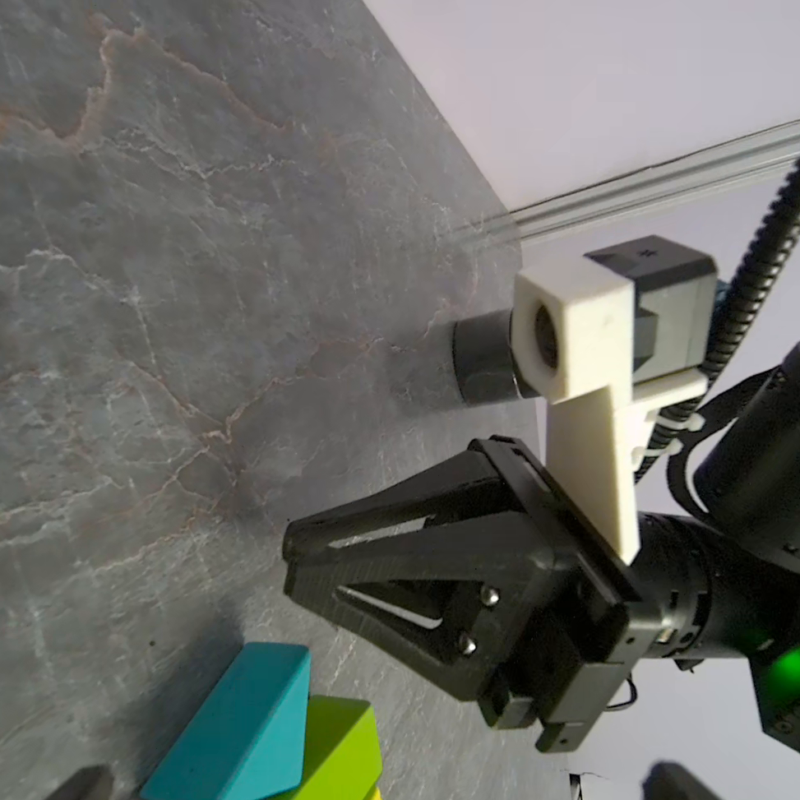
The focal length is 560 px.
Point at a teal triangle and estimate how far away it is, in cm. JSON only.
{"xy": [237, 758], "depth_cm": 16.2}
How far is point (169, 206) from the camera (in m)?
0.190
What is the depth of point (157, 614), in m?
0.172
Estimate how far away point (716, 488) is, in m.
0.194
